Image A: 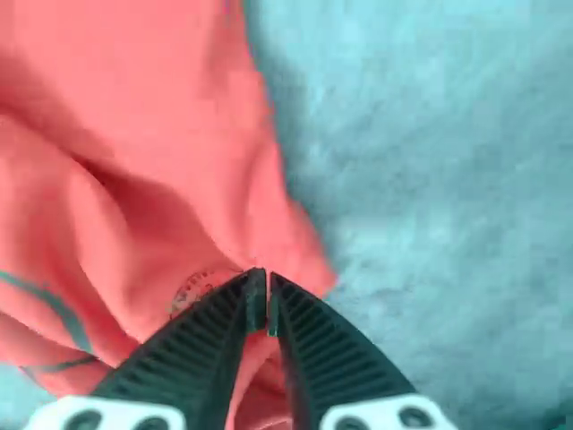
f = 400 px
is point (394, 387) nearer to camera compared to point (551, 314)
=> Yes.
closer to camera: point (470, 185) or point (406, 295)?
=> Point (470, 185).
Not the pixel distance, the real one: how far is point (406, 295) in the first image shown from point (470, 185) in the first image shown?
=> 5.4cm.
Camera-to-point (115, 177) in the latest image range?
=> 13.1cm.
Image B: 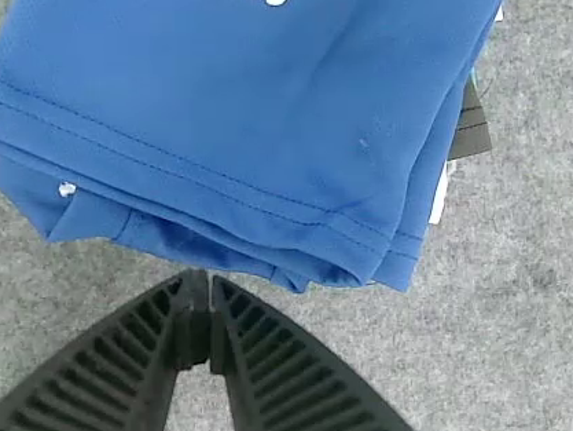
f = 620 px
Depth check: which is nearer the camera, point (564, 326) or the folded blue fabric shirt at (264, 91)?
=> The folded blue fabric shirt at (264, 91).
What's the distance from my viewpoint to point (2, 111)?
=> 18.3cm.
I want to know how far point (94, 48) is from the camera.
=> 19.1cm.
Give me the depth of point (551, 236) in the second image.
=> 32.9cm.
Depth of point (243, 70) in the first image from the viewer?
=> 11.7cm.
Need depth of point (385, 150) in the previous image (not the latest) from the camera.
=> 13.1cm.
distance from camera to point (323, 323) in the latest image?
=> 30.4cm.
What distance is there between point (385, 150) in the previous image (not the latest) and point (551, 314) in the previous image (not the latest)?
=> 10.5cm.
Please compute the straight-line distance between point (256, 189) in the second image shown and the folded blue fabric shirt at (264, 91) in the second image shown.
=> 3.3cm.
